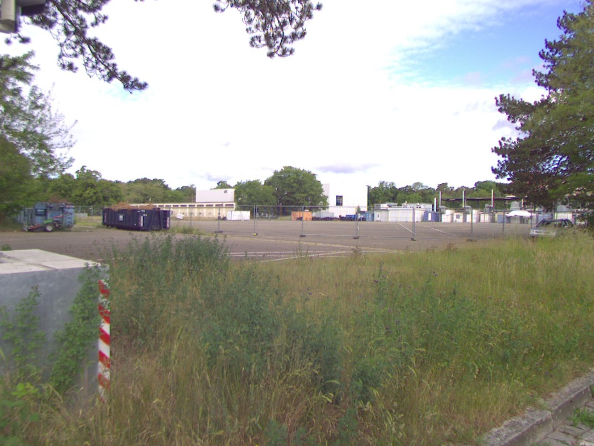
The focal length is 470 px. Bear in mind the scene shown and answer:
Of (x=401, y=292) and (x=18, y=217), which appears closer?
(x=401, y=292)

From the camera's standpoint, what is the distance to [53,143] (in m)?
27.2

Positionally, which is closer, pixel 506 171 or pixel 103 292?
pixel 103 292

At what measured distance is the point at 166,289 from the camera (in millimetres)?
6389

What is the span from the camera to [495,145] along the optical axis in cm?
3544

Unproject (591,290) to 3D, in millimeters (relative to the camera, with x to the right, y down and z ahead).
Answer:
(4533, 1002, 7647)

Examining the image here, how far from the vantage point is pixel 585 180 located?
26675 millimetres

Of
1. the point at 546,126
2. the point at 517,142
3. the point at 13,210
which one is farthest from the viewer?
the point at 517,142

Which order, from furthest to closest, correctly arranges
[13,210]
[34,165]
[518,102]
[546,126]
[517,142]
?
[518,102] → [517,142] → [546,126] → [13,210] → [34,165]

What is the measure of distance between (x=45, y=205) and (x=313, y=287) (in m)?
26.5

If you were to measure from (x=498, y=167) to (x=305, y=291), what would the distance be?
3378 cm

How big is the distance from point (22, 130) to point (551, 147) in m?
34.2

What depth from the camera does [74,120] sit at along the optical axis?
27.3m

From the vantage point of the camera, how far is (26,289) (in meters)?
5.68

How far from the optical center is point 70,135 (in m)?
27.6

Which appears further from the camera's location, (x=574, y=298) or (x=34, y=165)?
(x=34, y=165)

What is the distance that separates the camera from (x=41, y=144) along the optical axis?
24541 mm

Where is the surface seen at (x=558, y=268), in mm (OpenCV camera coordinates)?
(5203, 876, 9850)

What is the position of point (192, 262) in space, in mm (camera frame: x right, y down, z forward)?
(-1517, 558, 6793)

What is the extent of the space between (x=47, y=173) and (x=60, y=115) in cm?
376

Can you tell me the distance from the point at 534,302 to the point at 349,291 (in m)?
2.58

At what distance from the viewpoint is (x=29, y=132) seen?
24763 mm

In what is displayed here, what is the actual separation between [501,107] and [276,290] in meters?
36.6
